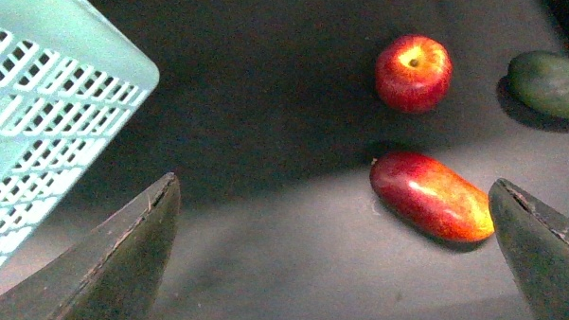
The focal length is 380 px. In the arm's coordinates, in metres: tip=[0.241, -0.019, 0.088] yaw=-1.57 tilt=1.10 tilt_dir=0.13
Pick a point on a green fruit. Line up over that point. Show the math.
Green fruit: at (557, 85)
Spot straight below the gripper: (388, 298)
Error right in the picture ~ 0.181 m
Error up in the picture ~ 0.175 m
Picture right, in the arm's axes = (cos(yaw), sin(yaw)) = (cos(-1.57), sin(-1.57)) = (0.001, -1.000)
Picture up, in the arm's axes = (-sin(yaw), cos(yaw)) = (1.000, 0.001)
Move = error right * picture right + error up * picture up = 0.181 * (0.001, -1.000) + 0.175 * (1.000, 0.001) = (0.175, -0.181) m
New position = tip + move = (0.241, -0.019) + (0.175, -0.181) = (0.416, -0.200) m
Length of the move = sqrt(0.175**2 + (-0.181)**2) = 0.252 m
Lined up already (within 0.02 m)? 0.252 >= 0.02, so no
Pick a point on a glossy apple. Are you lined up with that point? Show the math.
Glossy apple: at (414, 72)
Spot straight below the gripper: (388, 298)
Error right in the picture ~ 0.051 m
Error up in the picture ~ 0.197 m
Picture right, in the arm's axes = (cos(yaw), sin(yaw)) = (cos(-1.57), sin(-1.57)) = (0.001, -1.000)
Picture up, in the arm's axes = (-sin(yaw), cos(yaw)) = (1.000, 0.001)
Move = error right * picture right + error up * picture up = 0.051 * (0.001, -1.000) + 0.197 * (1.000, 0.001) = (0.197, -0.051) m
New position = tip + move = (0.241, -0.019) + (0.197, -0.051) = (0.438, -0.070) m
Length of the move = sqrt(0.197**2 + (-0.051)**2) = 0.203 m
Lined up (within 0.02 m)? 0.203 >= 0.02, so no
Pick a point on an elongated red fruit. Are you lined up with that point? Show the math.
Elongated red fruit: at (431, 196)
Spot straight below the gripper: (388, 298)
Error right in the picture ~ 0.049 m
Error up in the picture ~ 0.078 m
Picture right, in the arm's axes = (cos(yaw), sin(yaw)) = (cos(-1.57), sin(-1.57)) = (0.001, -1.000)
Picture up, in the arm's axes = (-sin(yaw), cos(yaw)) = (1.000, 0.001)
Move = error right * picture right + error up * picture up = 0.049 * (0.001, -1.000) + 0.078 * (1.000, 0.001) = (0.078, -0.049) m
New position = tip + move = (0.241, -0.019) + (0.078, -0.049) = (0.319, -0.068) m
Length of the move = sqrt(0.078**2 + (-0.049)**2) = 0.092 m
Lined up (within 0.02 m)? 0.092 >= 0.02, so no
